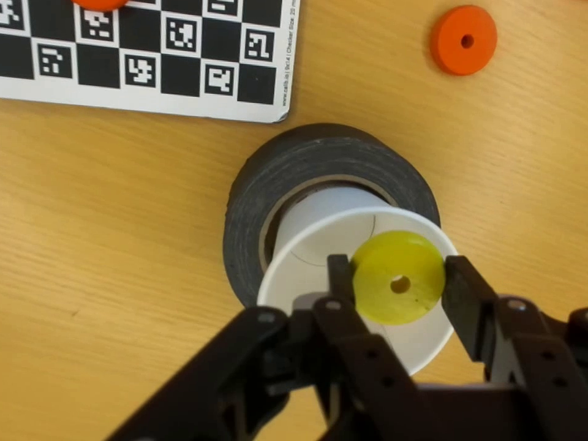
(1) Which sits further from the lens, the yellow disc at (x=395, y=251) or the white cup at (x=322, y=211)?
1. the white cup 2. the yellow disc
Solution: 1
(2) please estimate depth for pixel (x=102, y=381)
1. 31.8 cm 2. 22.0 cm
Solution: 1
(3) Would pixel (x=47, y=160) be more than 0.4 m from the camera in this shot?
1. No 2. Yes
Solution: 1
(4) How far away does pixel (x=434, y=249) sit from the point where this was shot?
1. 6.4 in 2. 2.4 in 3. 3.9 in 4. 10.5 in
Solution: 1
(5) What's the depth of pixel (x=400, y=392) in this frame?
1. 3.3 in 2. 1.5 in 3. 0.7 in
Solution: 1
